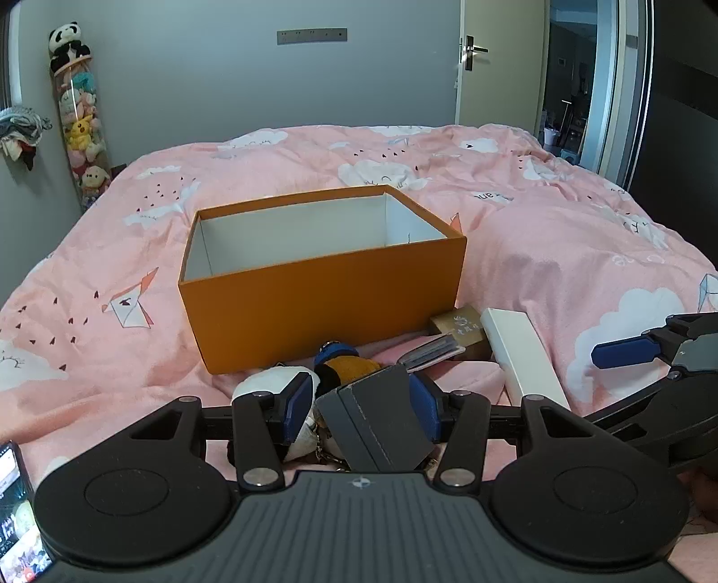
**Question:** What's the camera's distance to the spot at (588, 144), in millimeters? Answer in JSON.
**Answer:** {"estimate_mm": 2721}

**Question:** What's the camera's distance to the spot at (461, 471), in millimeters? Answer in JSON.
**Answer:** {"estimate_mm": 61}

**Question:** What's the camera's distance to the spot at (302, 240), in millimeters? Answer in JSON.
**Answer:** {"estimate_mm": 515}

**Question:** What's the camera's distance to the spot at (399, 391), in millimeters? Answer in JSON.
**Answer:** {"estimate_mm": 228}

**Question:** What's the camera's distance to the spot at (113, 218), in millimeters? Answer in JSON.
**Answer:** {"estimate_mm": 648}

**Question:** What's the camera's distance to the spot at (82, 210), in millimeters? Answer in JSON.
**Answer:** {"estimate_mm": 1543}

